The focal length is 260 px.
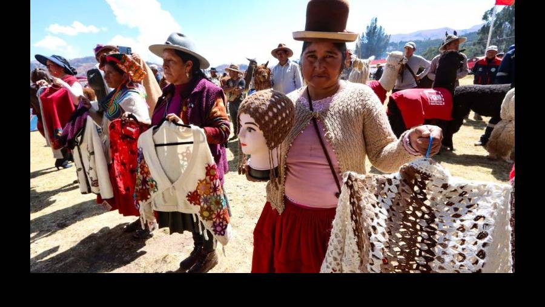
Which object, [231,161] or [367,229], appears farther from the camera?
[231,161]

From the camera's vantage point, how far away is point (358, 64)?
4.54 metres

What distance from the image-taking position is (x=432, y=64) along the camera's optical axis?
548 cm

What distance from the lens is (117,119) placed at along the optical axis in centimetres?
243

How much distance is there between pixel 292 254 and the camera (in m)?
1.51

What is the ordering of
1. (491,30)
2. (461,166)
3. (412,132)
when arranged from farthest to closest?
(491,30)
(461,166)
(412,132)

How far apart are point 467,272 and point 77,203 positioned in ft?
17.9

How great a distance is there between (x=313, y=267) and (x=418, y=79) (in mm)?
5735

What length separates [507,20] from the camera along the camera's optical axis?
126ft

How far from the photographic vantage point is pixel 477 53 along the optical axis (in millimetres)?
42062

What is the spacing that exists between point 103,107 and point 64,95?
7.05 feet

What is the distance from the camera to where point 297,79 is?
230 inches

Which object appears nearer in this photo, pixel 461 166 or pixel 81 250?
pixel 81 250

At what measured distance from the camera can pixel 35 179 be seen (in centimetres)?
570

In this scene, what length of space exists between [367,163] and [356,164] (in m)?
4.49

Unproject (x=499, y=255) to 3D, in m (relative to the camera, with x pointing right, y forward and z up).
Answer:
(0.73, 0.83, -0.33)

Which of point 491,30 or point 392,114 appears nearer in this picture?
point 392,114

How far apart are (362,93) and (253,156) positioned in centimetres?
69

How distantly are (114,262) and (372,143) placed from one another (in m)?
3.15

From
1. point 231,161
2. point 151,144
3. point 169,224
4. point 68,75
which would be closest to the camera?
point 151,144

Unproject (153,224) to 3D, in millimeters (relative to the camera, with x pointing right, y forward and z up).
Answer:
(-1094, 2363, -654)

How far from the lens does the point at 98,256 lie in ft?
10.2

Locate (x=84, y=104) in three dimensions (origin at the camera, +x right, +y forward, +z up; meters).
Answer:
(-2.03, 2.77, 0.53)
